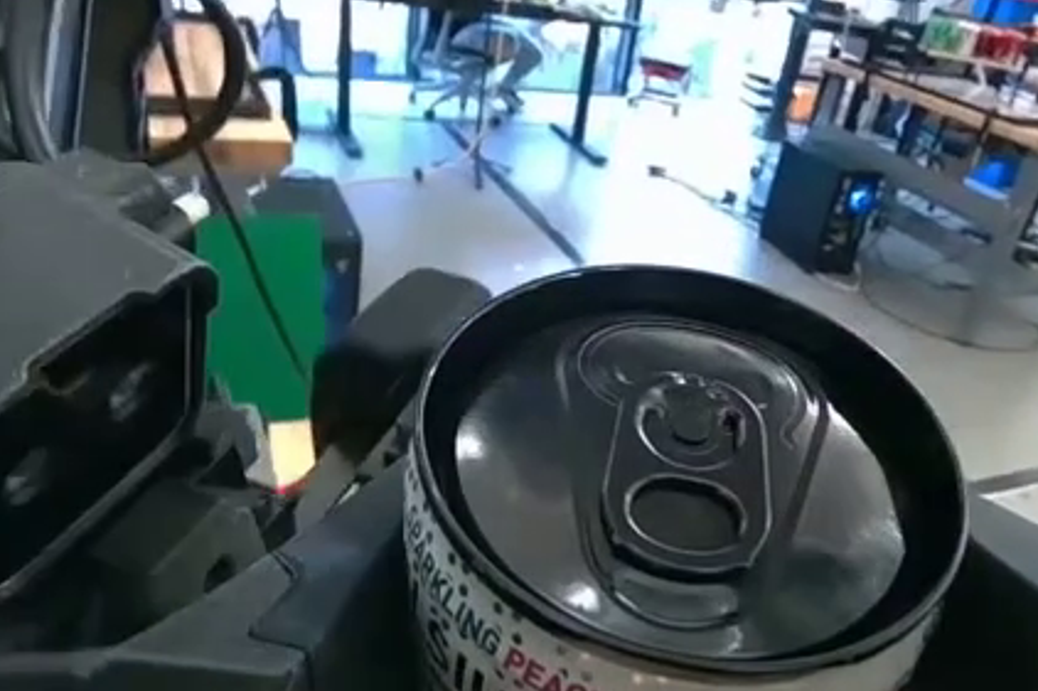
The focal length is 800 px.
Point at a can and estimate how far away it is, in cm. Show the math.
Location: (685, 502)
Endpoints: (407, 537), (965, 537)
Span in the image = 965 - 407 = 558 px
Physical span ≈ 5.5 cm
Depth = focal length × physical span / span in the image = 800 × 5.5 / 558 = 7.9 cm
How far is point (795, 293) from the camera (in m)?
3.337
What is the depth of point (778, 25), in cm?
472.5
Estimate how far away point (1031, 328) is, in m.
3.408
